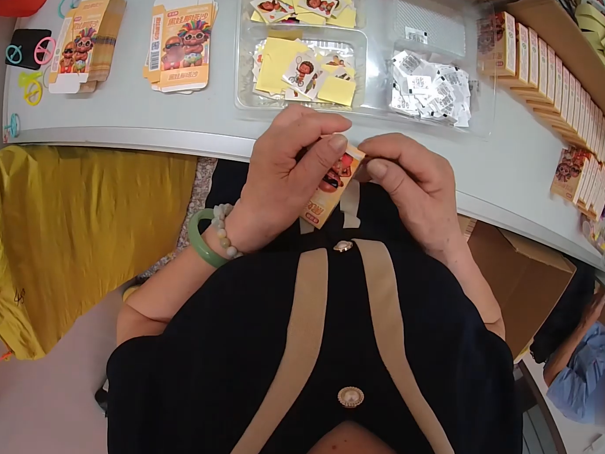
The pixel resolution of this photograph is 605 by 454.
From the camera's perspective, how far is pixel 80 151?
423mm

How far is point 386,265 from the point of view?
0.215 metres

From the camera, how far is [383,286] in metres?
0.202

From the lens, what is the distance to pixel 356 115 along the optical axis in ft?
0.988

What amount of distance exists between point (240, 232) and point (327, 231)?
0.096 meters

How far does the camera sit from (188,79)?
0.890 ft

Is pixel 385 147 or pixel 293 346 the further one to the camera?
pixel 385 147

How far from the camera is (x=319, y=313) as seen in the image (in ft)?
0.598

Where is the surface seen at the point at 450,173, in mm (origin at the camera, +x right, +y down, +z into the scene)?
(125, -46, 200)

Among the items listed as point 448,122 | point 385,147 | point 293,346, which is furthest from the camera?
point 448,122

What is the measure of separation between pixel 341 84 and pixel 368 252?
7.71 inches

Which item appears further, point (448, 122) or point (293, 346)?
point (448, 122)

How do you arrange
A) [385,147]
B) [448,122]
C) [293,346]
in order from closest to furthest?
[293,346], [385,147], [448,122]

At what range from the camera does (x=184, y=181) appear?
910 mm

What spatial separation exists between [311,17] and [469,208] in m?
0.366

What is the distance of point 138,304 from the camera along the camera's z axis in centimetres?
27.5

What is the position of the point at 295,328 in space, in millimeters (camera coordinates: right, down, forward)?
(-4, 69, 174)

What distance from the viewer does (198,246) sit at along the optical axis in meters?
0.247

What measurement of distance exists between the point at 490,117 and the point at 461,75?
6.9 centimetres

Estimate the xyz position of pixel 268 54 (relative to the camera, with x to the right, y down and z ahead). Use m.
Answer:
(-0.035, -0.199, 0.261)

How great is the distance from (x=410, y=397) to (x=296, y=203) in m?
0.174

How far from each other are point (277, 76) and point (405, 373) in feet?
1.033
